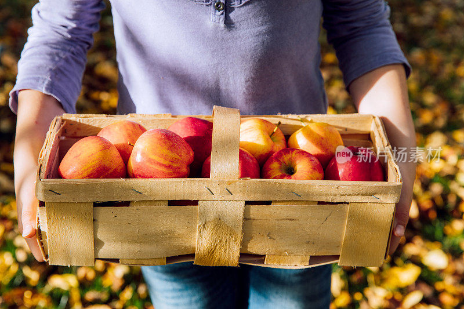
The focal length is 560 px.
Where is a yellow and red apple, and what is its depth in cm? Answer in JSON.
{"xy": [92, 160], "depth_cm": 66.6}
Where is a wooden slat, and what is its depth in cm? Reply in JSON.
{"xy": [218, 189], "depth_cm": 64.0}
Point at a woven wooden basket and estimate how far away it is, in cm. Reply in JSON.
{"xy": [218, 204], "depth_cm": 64.7}
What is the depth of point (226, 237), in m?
0.67
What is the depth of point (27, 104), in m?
0.76
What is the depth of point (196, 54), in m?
0.78
